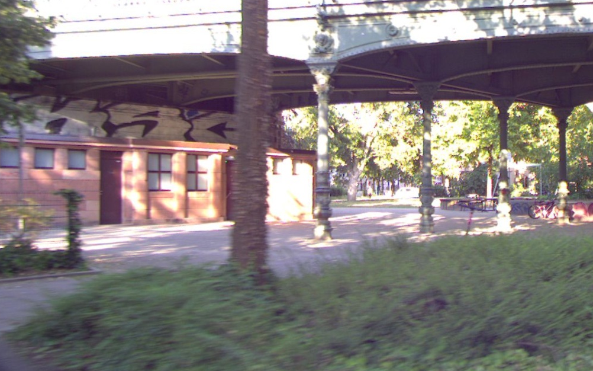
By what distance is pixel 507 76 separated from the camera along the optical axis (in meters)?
20.9

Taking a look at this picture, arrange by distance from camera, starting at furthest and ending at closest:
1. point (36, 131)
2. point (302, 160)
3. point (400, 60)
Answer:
point (302, 160), point (36, 131), point (400, 60)

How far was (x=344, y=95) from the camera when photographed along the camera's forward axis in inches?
1037

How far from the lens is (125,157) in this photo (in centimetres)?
2049

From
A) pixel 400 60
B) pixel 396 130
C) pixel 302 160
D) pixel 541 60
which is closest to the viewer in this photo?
pixel 541 60

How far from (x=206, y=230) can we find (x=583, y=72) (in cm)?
1405

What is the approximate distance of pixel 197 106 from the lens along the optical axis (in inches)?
1122

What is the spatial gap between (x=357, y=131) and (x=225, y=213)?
35928 millimetres

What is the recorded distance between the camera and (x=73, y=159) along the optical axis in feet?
65.0

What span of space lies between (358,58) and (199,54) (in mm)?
6720

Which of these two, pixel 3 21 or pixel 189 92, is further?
pixel 189 92

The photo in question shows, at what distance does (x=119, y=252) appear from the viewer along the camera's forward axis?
12881 millimetres

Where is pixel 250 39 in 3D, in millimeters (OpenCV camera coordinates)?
(-405, -1292, 5501)

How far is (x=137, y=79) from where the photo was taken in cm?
2181

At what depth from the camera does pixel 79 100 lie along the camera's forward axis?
2273 centimetres

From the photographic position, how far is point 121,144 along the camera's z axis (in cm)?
2032

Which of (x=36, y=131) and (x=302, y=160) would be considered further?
(x=302, y=160)

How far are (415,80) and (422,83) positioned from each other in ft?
0.78

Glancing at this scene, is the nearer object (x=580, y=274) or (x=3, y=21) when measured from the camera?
(x=580, y=274)

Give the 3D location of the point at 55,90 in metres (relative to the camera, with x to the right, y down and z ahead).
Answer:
(-8.70, -3.35, 22.82)

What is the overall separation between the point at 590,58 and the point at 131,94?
1816 cm

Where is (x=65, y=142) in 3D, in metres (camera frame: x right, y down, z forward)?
(-7.10, -1.29, 19.39)

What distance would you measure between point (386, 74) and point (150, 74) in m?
8.32
